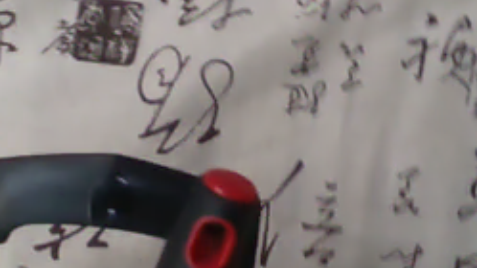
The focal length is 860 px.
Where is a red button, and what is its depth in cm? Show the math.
Position in the image: (211, 238)
Edge pixels: (189, 236), (230, 256)
Span in the image = √((230 − 189)² + (256 − 236)²) = 46 px
Real span ≈ 1.4 cm
Distance = focal length × real span ÷ span in the image = 860 × 1.4 ÷ 46 = 26.2 cm
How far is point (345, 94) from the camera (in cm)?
40.0
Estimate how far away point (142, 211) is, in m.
0.294
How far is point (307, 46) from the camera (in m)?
0.398
